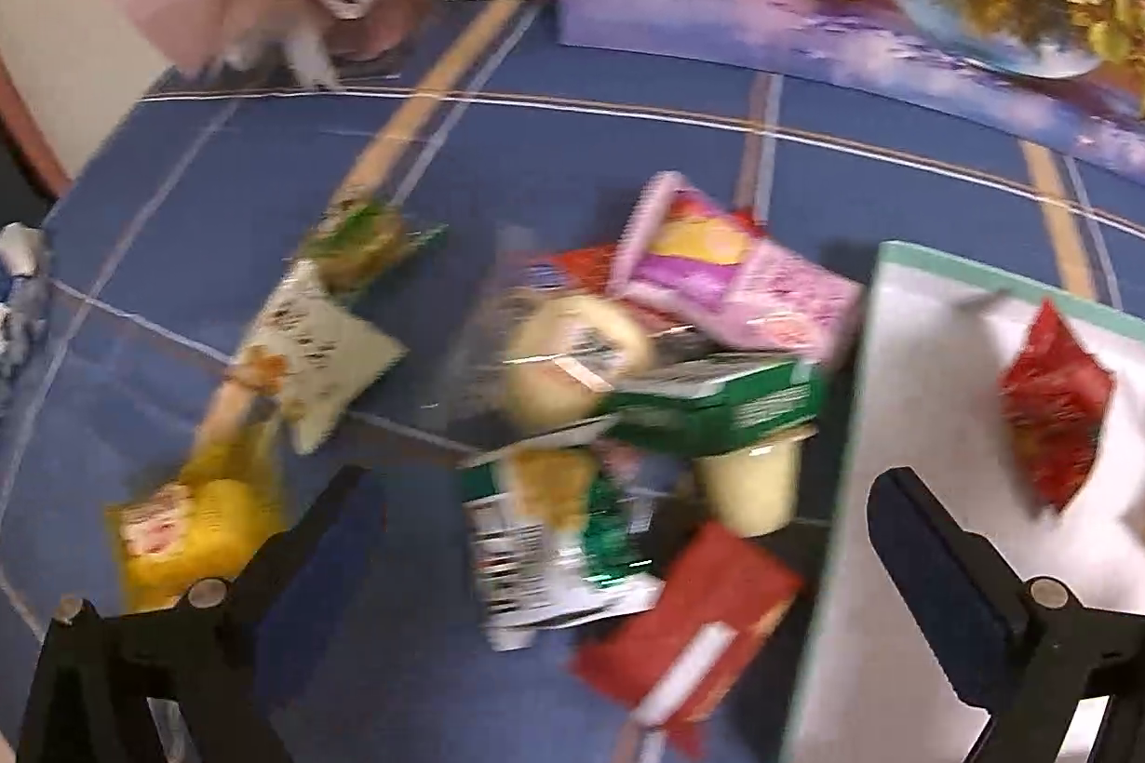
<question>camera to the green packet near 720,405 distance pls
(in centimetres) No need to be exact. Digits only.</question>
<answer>17</answer>
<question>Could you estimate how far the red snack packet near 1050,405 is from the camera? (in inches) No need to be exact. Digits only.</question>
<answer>7</answer>
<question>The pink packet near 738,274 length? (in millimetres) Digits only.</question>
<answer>102</answer>
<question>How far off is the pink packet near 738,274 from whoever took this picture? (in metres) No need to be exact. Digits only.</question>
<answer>0.22</answer>
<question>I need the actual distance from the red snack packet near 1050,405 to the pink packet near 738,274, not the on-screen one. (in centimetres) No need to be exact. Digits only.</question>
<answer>14</answer>
